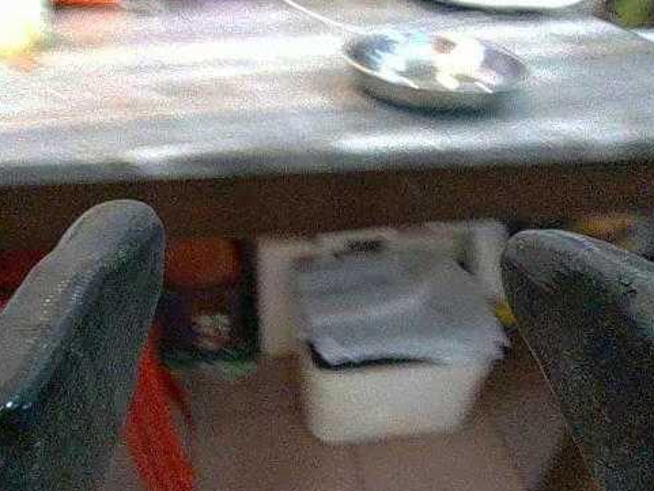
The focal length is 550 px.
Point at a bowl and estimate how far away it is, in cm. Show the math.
Position in the image: (411, 70)
Endpoints: (353, 69), (527, 74)
Span in pixels = √((527 - 353)² + (74 - 69)²) = 174 px
Actual span ≈ 14.8 cm
Distance = focal length × actual span / span in pixels = 550 × 14.8 / 174 = 46.8 cm
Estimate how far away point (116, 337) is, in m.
0.08
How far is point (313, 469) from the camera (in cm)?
96.4
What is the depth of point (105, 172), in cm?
37.3
